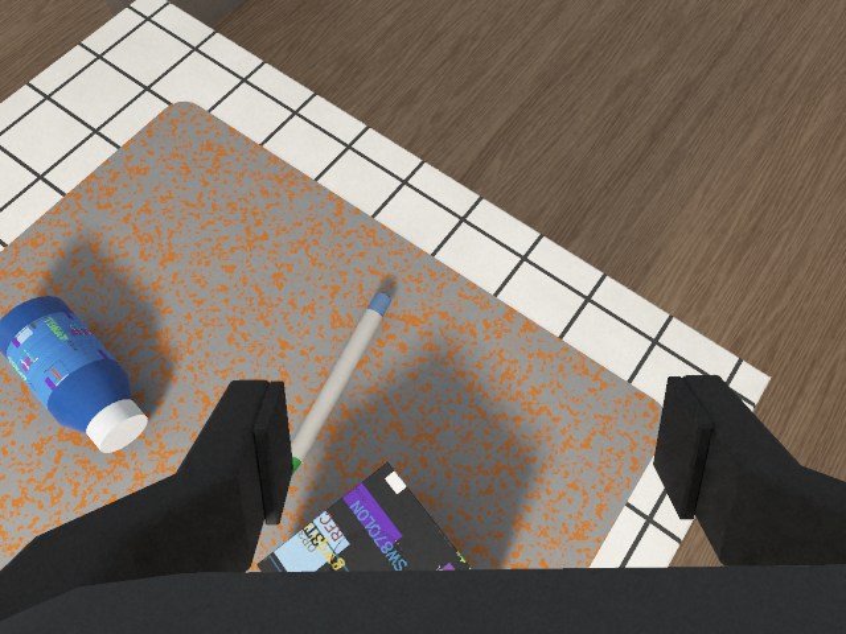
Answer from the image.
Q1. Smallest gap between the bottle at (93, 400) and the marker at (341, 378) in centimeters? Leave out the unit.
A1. 8.3

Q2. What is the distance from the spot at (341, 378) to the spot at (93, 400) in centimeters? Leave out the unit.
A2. 14.1

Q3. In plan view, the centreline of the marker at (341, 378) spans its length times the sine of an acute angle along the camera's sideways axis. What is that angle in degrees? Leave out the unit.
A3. 20

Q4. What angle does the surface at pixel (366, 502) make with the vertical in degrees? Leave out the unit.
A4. 90

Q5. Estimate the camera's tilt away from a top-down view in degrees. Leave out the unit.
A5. 24

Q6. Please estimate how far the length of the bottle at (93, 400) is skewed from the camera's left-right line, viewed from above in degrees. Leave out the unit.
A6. 45

